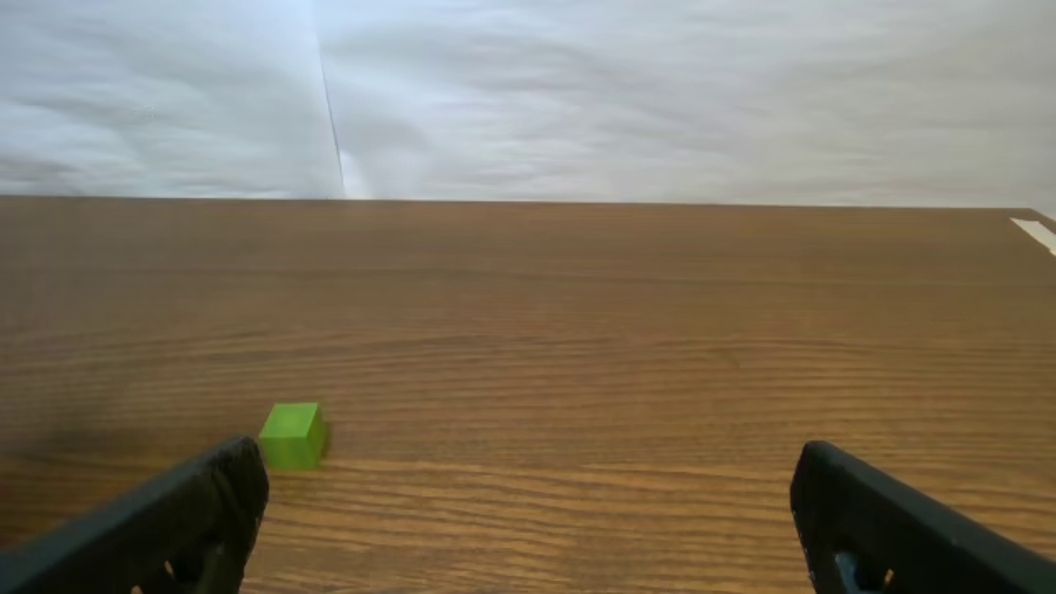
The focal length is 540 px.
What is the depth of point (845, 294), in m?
0.46
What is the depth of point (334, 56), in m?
0.54
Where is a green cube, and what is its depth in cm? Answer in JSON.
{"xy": [296, 436], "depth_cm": 29.2}
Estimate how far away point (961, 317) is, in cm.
43.3
